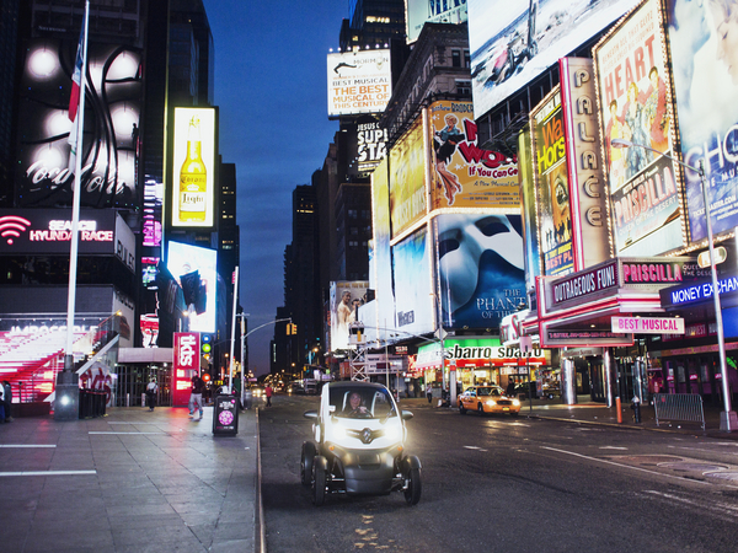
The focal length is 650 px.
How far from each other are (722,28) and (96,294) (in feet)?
153

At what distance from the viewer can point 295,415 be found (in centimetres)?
3712

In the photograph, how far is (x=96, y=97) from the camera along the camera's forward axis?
6053cm

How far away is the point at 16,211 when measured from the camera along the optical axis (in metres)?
53.3

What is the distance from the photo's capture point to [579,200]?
120 feet

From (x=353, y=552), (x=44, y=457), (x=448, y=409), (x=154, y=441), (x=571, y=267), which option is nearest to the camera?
(x=353, y=552)

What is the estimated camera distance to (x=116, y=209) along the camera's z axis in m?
55.1

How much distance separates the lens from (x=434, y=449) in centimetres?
1762

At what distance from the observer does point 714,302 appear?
81.0 ft

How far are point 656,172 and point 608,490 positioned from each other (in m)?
22.9

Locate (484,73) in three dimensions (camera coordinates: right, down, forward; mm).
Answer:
(9378, -16599, 52844)

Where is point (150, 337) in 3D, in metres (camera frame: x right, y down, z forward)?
(-21.58, 6.02, 64.06)

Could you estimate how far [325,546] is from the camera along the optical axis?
7500 mm

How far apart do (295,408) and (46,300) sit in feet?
73.9

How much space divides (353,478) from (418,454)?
7309 mm

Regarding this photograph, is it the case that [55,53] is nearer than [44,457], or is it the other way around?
[44,457]

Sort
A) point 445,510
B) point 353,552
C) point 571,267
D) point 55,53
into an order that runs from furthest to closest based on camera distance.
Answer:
point 55,53 → point 571,267 → point 445,510 → point 353,552

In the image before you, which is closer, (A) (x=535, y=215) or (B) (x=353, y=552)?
(B) (x=353, y=552)

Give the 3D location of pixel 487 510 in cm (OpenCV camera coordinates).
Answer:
(167, 330, 914)

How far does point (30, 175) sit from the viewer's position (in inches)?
2238

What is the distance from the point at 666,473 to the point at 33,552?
1107 cm

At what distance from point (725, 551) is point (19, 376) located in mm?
38304

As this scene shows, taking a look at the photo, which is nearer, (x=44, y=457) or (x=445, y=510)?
(x=445, y=510)
